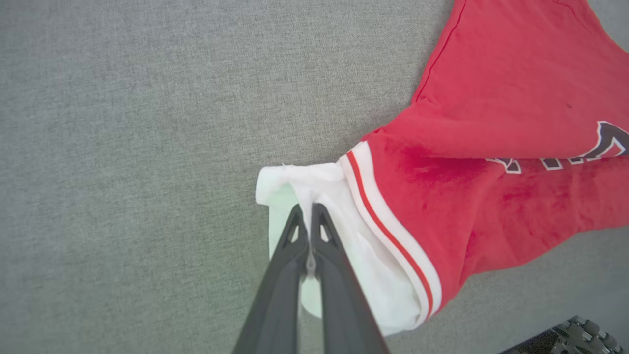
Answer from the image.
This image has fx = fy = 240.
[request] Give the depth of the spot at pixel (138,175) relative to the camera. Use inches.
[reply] It's roughly 5.3 in from the lens.
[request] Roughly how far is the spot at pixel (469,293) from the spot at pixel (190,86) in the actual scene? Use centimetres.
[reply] Roughly 23.0 cm in a straight line.
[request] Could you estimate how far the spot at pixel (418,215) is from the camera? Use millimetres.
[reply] Estimated at 130 mm.
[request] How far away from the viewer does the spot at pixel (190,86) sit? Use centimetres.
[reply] Around 14.9 cm.
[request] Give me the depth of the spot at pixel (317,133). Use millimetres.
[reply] Close to 152 mm.
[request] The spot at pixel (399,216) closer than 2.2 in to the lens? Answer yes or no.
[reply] no
